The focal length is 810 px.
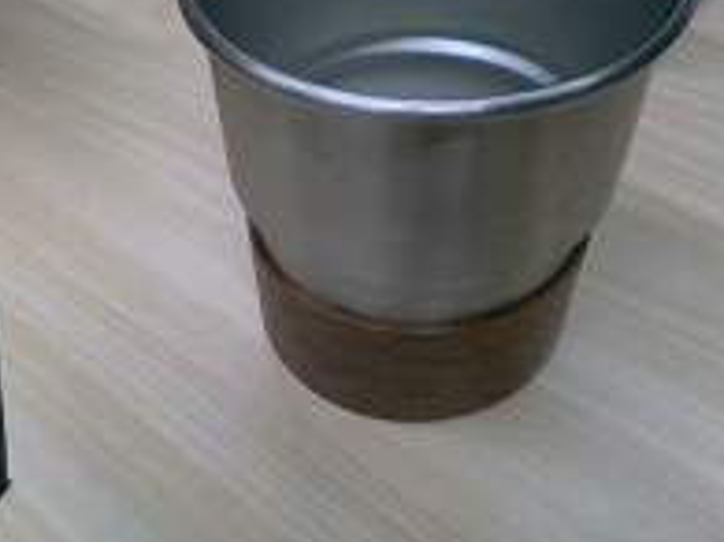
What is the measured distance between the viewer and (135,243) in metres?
0.20

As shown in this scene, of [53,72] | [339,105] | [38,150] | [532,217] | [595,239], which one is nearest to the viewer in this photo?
[339,105]

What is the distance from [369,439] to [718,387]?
7.3 centimetres

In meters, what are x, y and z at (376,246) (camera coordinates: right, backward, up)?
(0.002, -0.125, 0.004)

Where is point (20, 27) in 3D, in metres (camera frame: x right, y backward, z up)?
(-0.115, -0.262, 0.082)

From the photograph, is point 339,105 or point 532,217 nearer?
point 339,105

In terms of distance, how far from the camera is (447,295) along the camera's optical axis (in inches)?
5.32

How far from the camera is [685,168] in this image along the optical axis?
0.21 metres

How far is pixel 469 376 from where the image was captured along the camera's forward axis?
156 mm

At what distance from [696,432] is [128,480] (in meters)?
0.11

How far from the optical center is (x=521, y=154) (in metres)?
0.11

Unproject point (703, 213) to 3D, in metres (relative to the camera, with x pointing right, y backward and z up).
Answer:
(0.083, -0.205, 0.014)

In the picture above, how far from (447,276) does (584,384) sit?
0.192 feet

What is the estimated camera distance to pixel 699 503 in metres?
0.16

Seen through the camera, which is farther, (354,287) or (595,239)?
(595,239)

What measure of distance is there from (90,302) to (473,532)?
10.0cm

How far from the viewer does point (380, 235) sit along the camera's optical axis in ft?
0.40

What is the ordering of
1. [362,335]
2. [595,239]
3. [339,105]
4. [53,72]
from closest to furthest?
[339,105] → [362,335] → [595,239] → [53,72]

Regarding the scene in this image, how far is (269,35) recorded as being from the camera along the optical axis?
0.16 meters

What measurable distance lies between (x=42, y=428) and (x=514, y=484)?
0.319 ft

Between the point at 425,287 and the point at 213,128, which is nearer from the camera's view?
the point at 425,287

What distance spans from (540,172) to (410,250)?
0.075 ft

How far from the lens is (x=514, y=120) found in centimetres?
10.3
